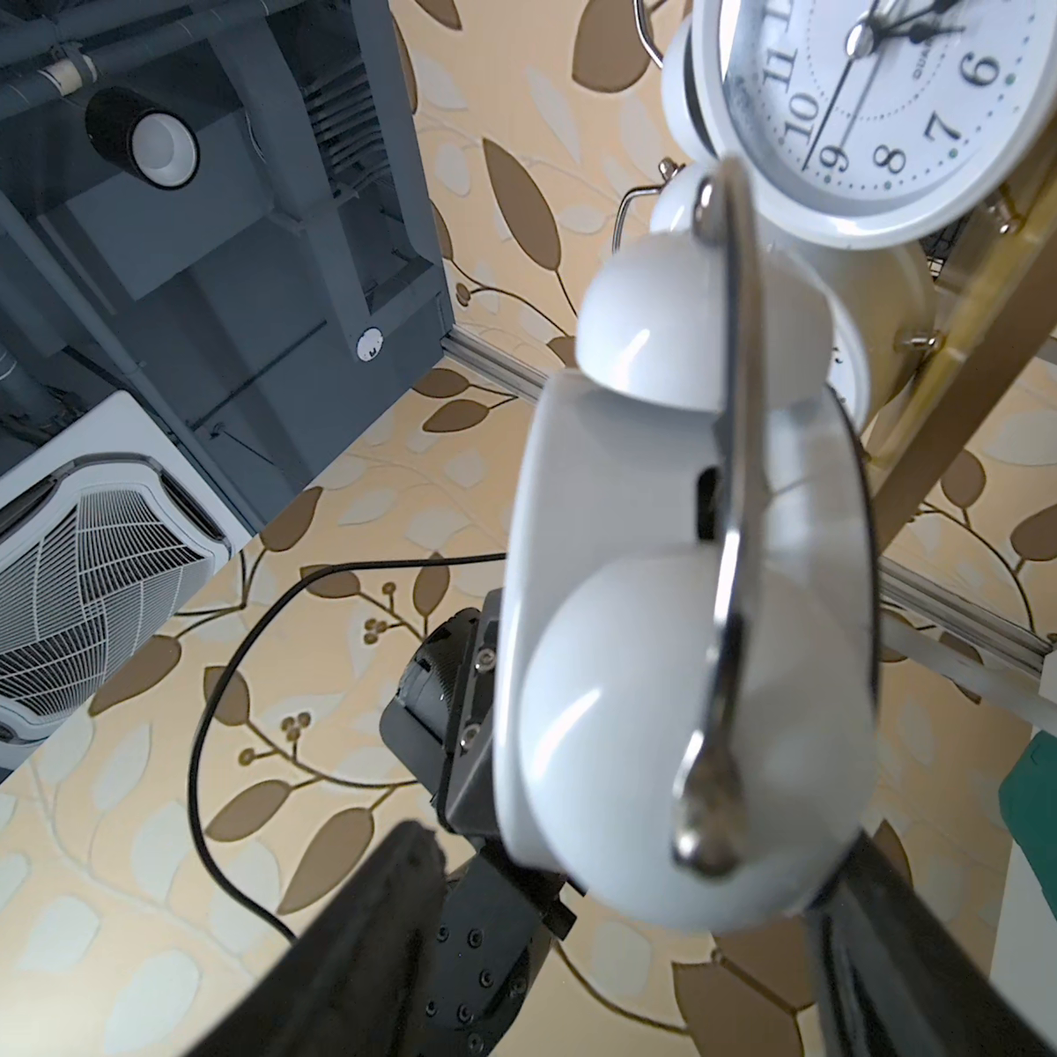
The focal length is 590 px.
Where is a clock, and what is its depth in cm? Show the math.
Pixel: (880, 104)
Edges: (668, 124), (1045, 124)
Span in the image = 1045 - 668 = 377 px
Real span ~ 9.3 cm
Depth = focal length * real span / span in the image = 590 * 9.3 / 377 = 14.6 cm
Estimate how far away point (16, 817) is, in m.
0.652
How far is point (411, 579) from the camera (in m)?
0.807
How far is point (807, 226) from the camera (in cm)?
15.8
